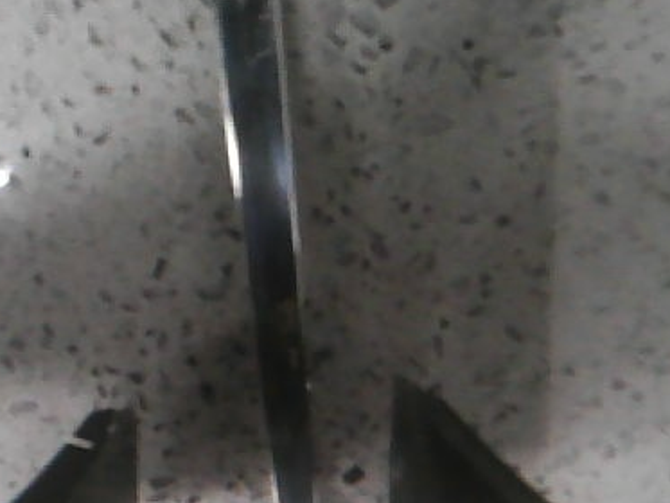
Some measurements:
<question>Give the straight-line distance between the slim silver utensil handle at 263,218 and the tool tip.</question>
<answer>3.4 centimetres</answer>
